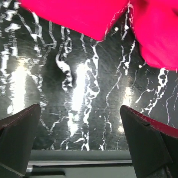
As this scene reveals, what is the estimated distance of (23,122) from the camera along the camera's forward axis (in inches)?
4.22

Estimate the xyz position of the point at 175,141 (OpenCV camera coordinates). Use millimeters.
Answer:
(38, 23, 65)

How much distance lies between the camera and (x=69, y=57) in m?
0.27

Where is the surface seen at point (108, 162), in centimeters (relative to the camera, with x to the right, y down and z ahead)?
(4.7, 17.5, 34.1)

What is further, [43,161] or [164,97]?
[164,97]

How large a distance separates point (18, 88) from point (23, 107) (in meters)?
0.04

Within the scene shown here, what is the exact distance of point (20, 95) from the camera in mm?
257

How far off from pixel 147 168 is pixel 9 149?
8.7 centimetres

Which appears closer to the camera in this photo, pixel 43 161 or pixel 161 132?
pixel 161 132

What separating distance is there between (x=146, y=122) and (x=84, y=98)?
0.646 feet

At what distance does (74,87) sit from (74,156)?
15.7 centimetres

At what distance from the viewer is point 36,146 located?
28.5 cm

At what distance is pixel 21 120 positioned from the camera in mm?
103

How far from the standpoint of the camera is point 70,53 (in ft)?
0.86

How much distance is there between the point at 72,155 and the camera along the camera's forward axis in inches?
12.34

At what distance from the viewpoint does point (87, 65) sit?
276 mm

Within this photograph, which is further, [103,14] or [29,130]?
[103,14]

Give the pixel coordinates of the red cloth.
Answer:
(163, 33)
